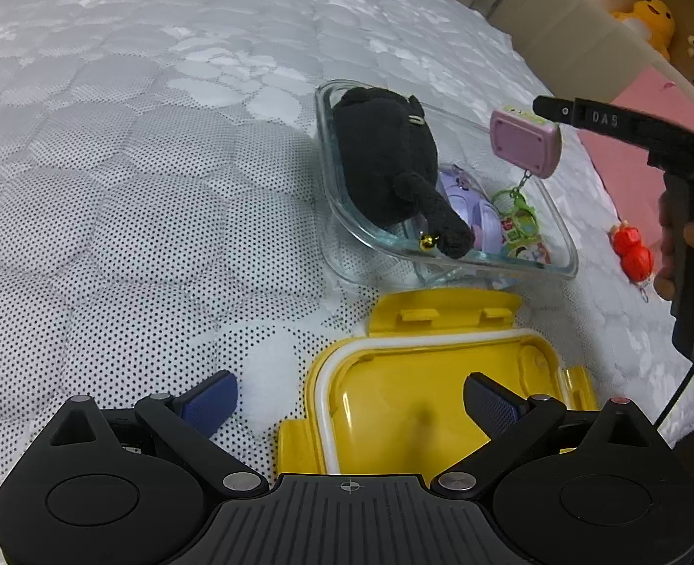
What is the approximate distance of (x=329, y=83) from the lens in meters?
0.212

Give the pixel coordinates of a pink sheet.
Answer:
(653, 105)

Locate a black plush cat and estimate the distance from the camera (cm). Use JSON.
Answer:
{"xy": [388, 159], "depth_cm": 18.4}

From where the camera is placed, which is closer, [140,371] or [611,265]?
[140,371]

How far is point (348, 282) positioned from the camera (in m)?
0.207

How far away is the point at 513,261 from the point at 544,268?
1.15 inches

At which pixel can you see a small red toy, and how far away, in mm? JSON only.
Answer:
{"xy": [633, 252], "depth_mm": 400}

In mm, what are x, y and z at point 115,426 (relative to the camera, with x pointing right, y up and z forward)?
(-64, -39, 81)

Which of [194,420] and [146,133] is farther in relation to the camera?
[146,133]

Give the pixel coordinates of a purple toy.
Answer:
[466,213]

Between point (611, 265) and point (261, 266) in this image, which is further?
point (611, 265)

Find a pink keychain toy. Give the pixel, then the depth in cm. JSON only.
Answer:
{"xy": [525, 142], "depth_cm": 22.1}

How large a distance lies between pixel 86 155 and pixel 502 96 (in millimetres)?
589

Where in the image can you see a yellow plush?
(650, 17)

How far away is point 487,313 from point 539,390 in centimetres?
7.0

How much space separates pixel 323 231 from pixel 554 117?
6.89 inches

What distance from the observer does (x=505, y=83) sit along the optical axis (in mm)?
569

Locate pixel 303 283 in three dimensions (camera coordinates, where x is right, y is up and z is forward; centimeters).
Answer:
(-2.3, 0.0, 19.5)

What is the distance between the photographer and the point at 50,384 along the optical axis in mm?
115

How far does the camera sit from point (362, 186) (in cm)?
18.7

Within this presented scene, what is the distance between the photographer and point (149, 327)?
14.8 cm

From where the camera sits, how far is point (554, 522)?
0.044 meters

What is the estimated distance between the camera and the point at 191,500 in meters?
0.052
